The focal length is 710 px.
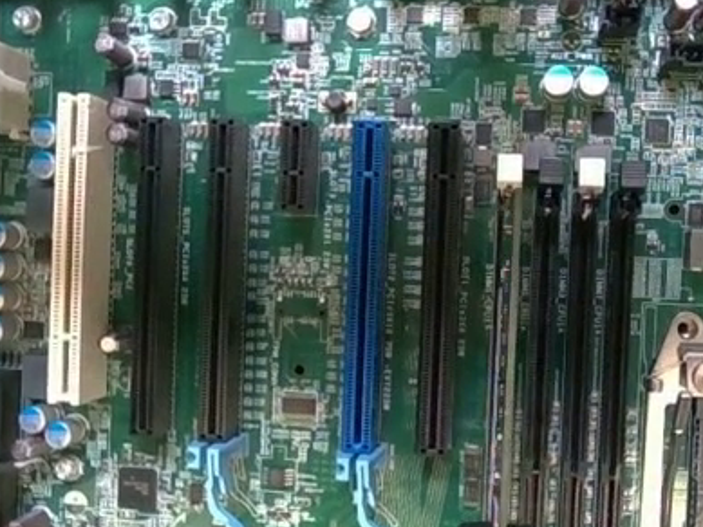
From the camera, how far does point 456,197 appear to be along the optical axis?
19.4 cm

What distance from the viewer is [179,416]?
21.4 cm

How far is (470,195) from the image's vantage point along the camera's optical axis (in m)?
0.20

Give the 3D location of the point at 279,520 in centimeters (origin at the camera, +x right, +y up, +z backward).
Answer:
(-2.1, -7.5, -20.8)

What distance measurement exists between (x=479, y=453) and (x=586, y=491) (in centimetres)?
3.1

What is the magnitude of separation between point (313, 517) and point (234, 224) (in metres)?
0.09

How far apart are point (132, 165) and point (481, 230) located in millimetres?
103

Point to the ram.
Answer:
[512,343]

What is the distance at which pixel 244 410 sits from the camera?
0.21 m

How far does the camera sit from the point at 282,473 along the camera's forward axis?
20.8 cm

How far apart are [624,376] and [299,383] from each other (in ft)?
0.30

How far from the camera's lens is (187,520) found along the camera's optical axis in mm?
214

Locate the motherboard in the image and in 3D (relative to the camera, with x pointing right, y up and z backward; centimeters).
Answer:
(300,325), at (-1.4, -1.8, -20.7)

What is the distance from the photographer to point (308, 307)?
20.7 cm

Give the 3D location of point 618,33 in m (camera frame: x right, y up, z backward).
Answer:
(0.071, 0.062, -0.184)

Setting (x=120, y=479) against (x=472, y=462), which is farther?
(x=120, y=479)

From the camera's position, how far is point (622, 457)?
185 millimetres
